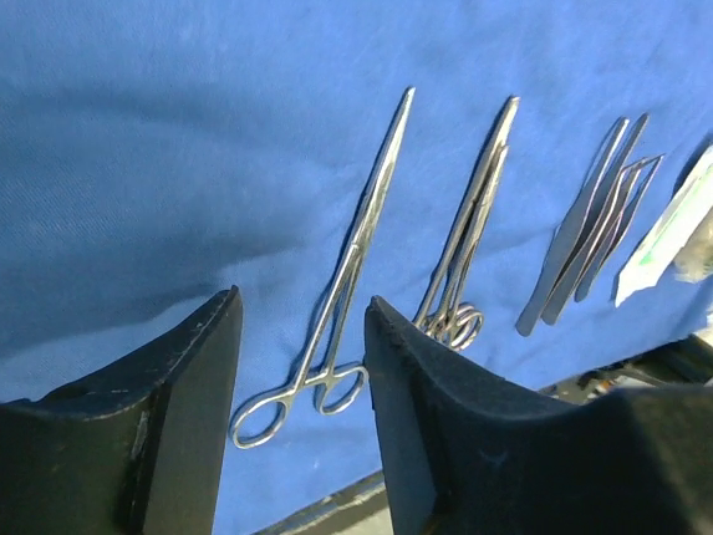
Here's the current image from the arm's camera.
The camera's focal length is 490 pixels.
From the hand's current position, the blue cloth at pixel <153, 117> is to the left.
Only counting the approach direction, the blue cloth at pixel <153, 117> is forward of the fingertip plane by 1.4 cm.
I need to move sideways to line up with the thin metal instrument at pixel <324, 378>, and the move is 1.0 cm to the right.
The forward offset of the thin metal instrument at pixel <324, 378> from the gripper's fingertips along the approach axis is 1.0 cm.
